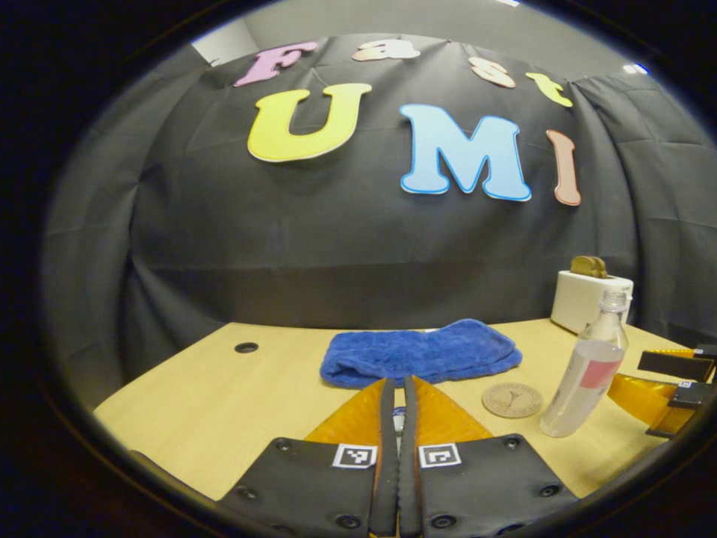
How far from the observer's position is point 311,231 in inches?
22.67

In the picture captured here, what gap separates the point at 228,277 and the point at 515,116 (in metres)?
1.07

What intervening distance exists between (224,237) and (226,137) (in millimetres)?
355

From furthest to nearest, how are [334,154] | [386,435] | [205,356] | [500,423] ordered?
[334,154] > [205,356] > [500,423] > [386,435]

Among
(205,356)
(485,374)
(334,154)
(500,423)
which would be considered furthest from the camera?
(334,154)

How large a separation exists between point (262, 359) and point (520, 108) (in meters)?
1.17

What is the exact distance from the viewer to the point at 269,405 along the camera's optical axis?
0.969 feet

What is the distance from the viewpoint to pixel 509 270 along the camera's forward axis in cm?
57.1

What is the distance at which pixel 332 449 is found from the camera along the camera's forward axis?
6.0 cm

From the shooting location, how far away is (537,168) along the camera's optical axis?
0.53m

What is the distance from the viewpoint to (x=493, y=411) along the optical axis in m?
0.24

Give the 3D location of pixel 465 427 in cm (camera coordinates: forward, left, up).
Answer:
(7.1, -4.1, -7.5)

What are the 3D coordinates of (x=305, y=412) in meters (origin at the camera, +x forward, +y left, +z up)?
(0.286, 0.087, -0.235)

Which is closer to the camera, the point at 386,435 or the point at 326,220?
the point at 386,435

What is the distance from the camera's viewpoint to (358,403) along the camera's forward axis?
0.10 m

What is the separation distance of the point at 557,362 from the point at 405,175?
61.6 cm

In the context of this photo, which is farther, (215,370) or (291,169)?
(291,169)

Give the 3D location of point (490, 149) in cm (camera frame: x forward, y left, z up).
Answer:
(53.5, -36.5, 40.1)

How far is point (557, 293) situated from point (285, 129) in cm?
94.7

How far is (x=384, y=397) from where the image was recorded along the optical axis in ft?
0.34

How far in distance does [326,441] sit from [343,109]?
753 mm

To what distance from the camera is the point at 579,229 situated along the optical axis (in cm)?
53.7

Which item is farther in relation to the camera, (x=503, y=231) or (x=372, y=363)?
(x=503, y=231)
